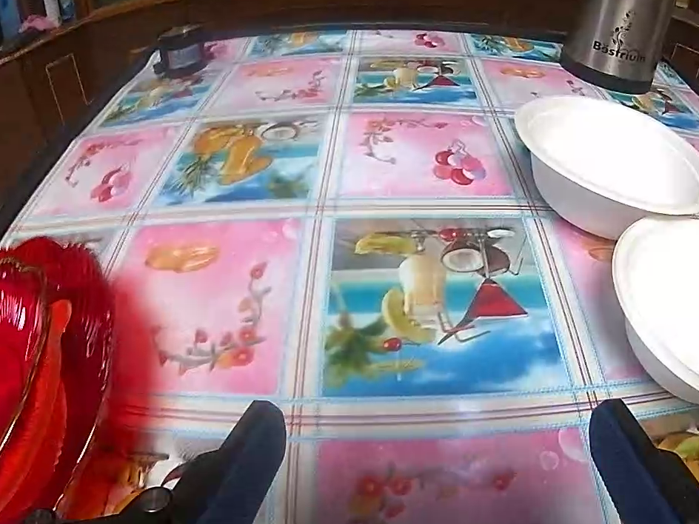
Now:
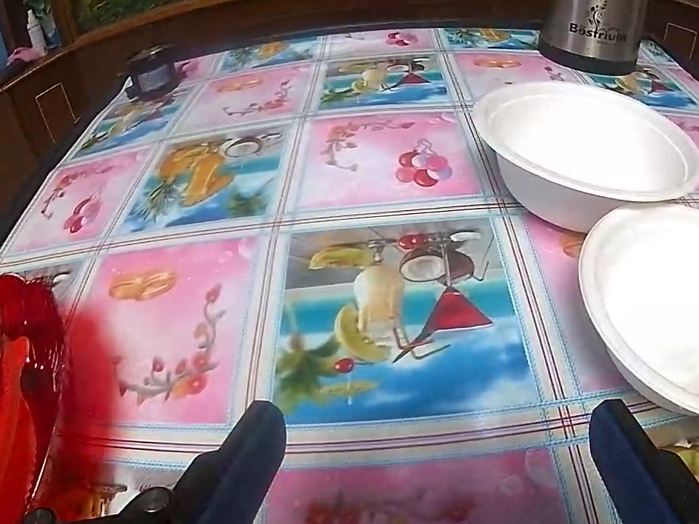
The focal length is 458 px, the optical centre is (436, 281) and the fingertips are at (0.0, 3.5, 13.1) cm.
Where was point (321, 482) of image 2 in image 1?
[373, 452]
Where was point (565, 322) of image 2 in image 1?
[591, 317]
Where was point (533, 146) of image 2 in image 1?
[568, 155]
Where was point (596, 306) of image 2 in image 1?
[628, 303]
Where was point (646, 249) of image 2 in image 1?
[667, 256]
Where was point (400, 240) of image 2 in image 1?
[440, 232]
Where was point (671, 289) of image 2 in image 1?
[685, 295]
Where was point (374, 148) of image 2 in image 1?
[410, 144]
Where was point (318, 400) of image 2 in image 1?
[368, 375]
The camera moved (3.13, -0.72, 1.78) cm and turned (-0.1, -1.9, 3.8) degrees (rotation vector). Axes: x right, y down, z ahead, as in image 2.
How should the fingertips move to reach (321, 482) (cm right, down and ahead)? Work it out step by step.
Same point in image 1: (373, 452)
Lens distortion: too large to triangulate
Estimated depth ≈ 17.4 cm
Right of the camera ≈ -4.8 cm
Down from the camera ≈ 8.4 cm
Offset = (right, down, depth) − fingertips = (-4.8, 8.4, 17.4) − (0.0, 3.5, 13.1) = (-4.8, 4.9, 4.3) cm
Would closing now pinch that exact spot? no
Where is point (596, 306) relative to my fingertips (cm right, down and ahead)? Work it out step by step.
Same point in image 1: (628, 303)
Lens distortion: too large to triangulate
Estimated depth ≈ 18.2 cm
Right of the camera ≈ 6.7 cm
Down from the camera ≈ 1.1 cm
Offset = (right, down, depth) − fingertips = (6.7, 1.1, 18.2) − (0.0, 3.5, 13.1) = (6.7, -2.4, 5.1) cm
Would closing now pinch that exact spot? no
